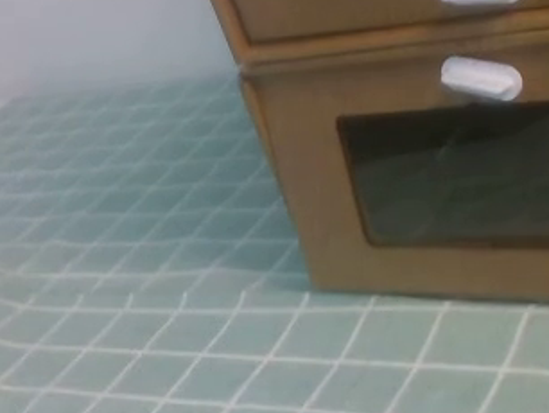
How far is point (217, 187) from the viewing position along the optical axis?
85.2 centimetres

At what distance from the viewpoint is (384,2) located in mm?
507

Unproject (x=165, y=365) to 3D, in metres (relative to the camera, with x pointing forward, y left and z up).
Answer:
(0.641, 0.065, -0.094)

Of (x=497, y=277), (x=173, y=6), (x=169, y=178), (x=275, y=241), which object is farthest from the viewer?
(x=173, y=6)

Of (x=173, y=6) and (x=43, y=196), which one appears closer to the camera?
(x=43, y=196)

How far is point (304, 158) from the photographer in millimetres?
584

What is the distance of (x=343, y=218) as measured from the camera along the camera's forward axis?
0.593 meters

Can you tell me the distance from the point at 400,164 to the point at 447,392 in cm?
11.9

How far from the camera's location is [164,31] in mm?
1114

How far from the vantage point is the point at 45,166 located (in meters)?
1.051

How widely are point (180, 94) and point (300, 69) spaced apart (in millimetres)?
562

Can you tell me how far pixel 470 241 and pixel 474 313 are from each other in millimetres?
41

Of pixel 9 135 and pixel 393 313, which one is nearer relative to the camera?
pixel 393 313

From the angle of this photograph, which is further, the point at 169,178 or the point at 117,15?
the point at 117,15

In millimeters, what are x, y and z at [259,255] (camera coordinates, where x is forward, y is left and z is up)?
(722, 10, -33)

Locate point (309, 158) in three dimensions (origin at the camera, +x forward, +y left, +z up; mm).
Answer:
(581, -19, 25)

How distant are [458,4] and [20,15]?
80.3cm

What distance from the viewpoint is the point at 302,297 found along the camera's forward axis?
0.651 meters

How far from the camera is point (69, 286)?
0.791 metres

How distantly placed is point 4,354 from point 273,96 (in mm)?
287

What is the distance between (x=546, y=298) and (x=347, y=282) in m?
0.122

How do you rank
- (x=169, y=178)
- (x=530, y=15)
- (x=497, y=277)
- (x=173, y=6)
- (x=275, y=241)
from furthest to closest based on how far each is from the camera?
1. (x=173, y=6)
2. (x=169, y=178)
3. (x=275, y=241)
4. (x=497, y=277)
5. (x=530, y=15)

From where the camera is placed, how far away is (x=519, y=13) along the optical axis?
18.64 inches
